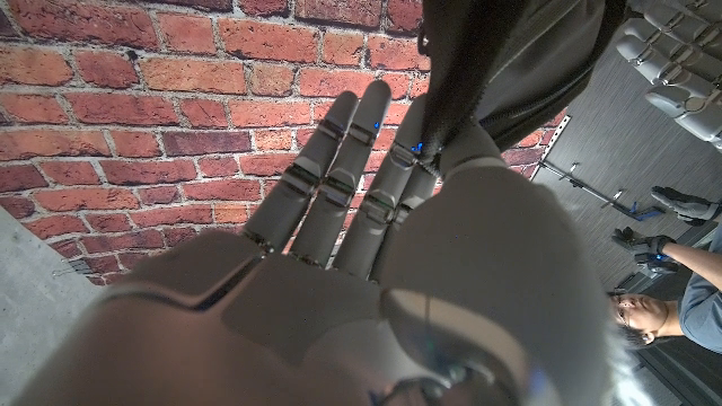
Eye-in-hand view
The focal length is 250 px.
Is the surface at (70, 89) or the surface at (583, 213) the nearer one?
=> surface at (70, 89)
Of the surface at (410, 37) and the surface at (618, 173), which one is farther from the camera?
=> surface at (618, 173)
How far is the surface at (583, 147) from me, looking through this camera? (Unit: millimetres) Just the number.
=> 1655
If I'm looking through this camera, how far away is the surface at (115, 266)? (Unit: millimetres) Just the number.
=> 737
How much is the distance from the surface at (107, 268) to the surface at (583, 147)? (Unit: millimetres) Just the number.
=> 2444
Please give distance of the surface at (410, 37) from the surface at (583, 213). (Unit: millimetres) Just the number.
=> 1826
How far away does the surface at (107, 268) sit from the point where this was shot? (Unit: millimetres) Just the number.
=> 736
